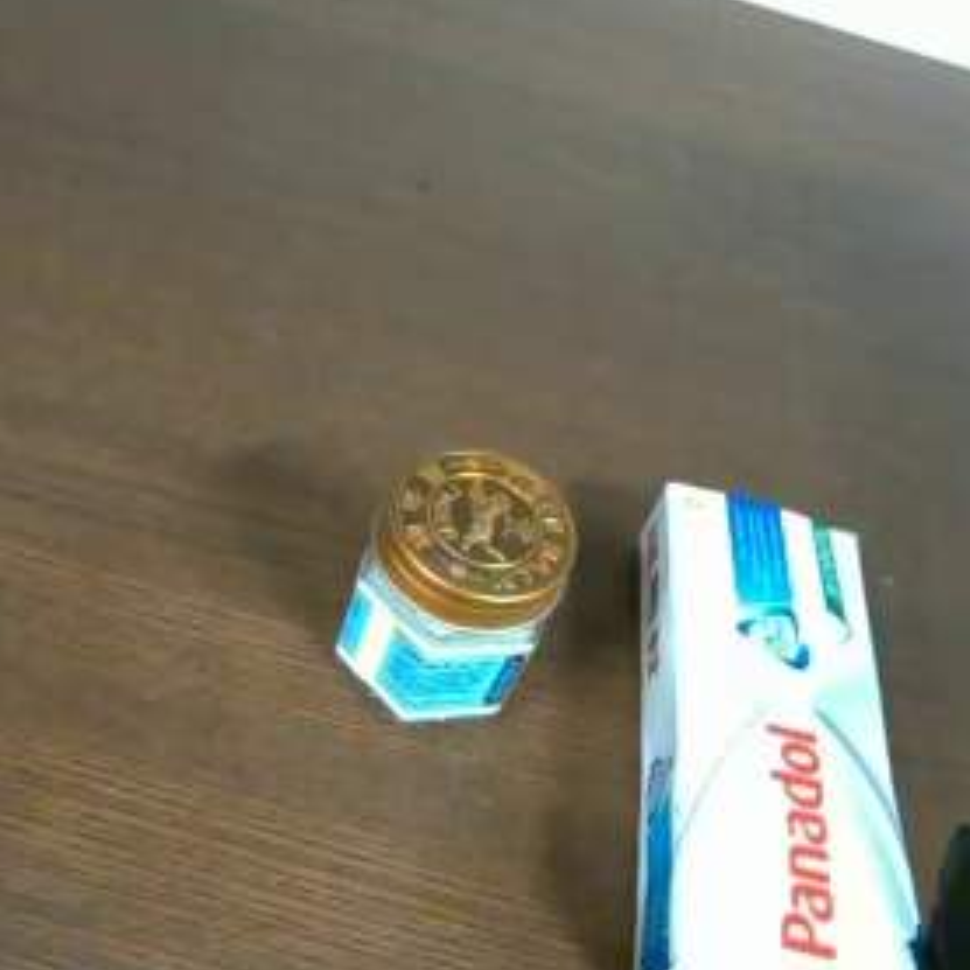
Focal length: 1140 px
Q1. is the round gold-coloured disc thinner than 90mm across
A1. yes

